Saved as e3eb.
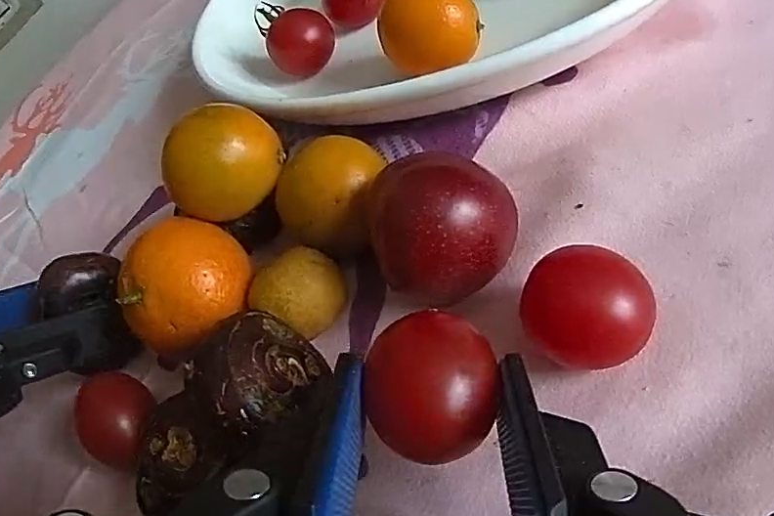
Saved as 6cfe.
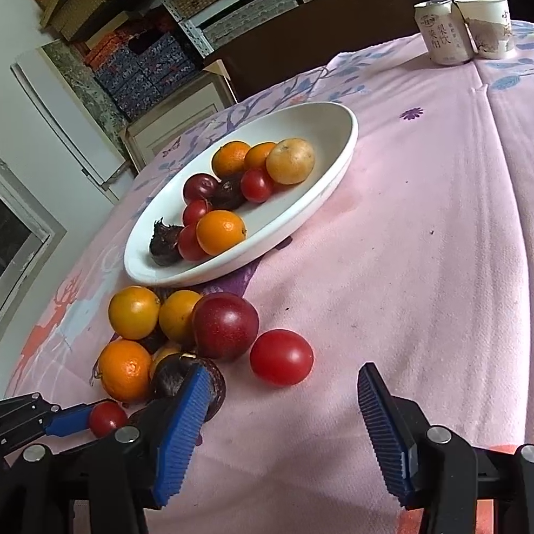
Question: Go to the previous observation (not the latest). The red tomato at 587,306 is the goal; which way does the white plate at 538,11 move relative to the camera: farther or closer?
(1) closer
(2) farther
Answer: (1) closer

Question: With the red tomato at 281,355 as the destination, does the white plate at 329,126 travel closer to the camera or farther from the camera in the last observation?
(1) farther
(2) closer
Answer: (2) closer

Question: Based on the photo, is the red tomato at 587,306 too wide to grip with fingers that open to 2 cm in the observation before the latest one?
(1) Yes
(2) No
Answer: (1) Yes

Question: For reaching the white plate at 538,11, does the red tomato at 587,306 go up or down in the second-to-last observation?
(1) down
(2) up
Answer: (2) up

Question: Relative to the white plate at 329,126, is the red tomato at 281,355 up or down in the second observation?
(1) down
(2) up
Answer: (1) down

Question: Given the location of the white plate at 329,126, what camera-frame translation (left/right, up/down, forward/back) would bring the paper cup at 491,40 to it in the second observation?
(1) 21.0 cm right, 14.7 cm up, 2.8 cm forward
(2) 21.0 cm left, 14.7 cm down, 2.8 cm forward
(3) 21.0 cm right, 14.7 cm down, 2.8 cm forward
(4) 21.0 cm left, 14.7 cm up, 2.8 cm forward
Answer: (2) 21.0 cm left, 14.7 cm down, 2.8 cm forward

